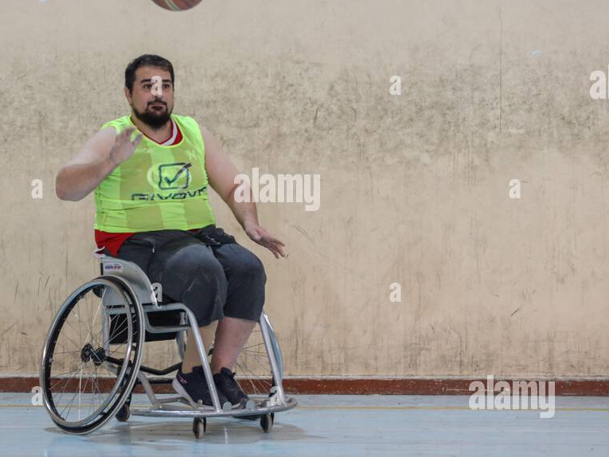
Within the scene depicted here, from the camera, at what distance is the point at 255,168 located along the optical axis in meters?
4.90

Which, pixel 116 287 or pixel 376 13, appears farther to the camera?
pixel 376 13

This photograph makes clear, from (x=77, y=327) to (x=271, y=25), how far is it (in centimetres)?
155

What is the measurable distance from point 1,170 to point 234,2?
4.06 feet

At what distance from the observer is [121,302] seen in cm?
380

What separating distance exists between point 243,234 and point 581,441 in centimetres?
177

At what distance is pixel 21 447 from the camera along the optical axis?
3512 mm

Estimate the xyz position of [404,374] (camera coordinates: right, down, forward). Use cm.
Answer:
(43, 63, 490)

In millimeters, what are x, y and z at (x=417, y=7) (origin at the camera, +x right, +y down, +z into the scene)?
(485, -948, 4910)

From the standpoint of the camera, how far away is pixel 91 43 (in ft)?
16.1

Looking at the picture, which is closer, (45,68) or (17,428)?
(17,428)

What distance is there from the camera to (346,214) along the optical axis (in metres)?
4.91

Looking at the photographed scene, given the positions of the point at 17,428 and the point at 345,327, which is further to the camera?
the point at 345,327

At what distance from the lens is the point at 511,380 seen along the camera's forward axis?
4863 millimetres

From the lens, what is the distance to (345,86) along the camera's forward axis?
4903 mm

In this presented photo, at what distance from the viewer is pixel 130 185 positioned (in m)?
4.02

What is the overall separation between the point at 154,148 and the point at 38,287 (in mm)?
1175

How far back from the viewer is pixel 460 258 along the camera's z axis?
16.1 feet

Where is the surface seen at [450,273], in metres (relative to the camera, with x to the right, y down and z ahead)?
(0.63, 0.19, 4.90)

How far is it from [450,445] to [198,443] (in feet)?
2.61

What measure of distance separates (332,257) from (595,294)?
1131 millimetres
